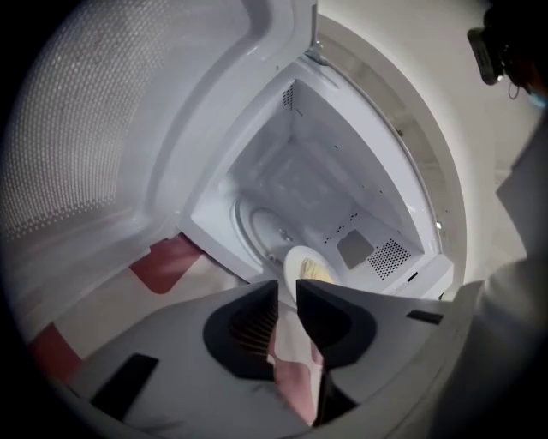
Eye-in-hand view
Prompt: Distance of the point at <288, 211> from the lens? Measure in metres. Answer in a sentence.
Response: The depth of the point at <288, 211> is 0.384 metres.

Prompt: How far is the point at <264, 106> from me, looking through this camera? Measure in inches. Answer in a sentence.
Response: The point at <264, 106> is at a depth of 3.5 inches.

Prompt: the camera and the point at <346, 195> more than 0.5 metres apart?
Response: No.

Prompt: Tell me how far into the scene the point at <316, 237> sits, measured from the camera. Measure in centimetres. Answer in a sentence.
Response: The range from the camera to the point at <316, 237> is 39.9 centimetres.

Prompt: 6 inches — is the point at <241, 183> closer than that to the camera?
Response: No.

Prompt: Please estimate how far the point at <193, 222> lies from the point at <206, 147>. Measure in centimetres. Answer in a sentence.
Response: The distance from the point at <193, 222> to the point at <206, 147> is 8.5 centimetres.

